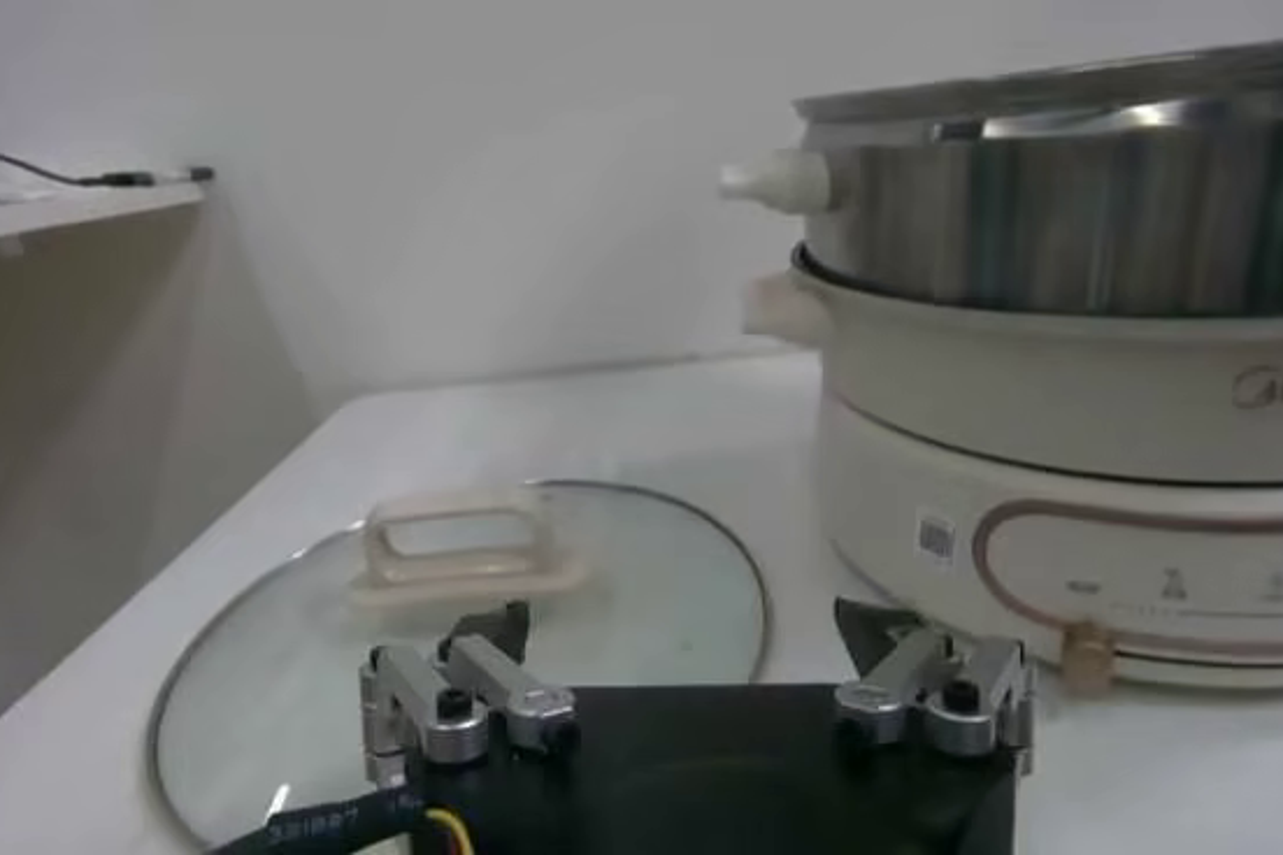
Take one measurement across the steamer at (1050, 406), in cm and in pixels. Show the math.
Real size ≈ 20.6 cm
Edges: (1050, 70), (1050, 660)
Apparent size = 660 − 70 = 590 px
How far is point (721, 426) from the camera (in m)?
0.576
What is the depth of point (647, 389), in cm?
66.5
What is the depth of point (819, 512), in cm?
41.7
